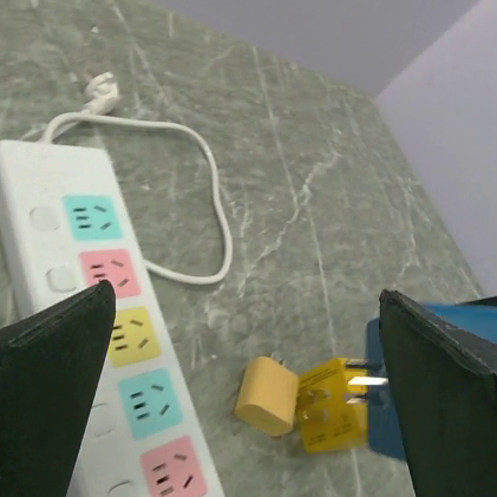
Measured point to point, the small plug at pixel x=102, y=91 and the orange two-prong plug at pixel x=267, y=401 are 290 mm apart.
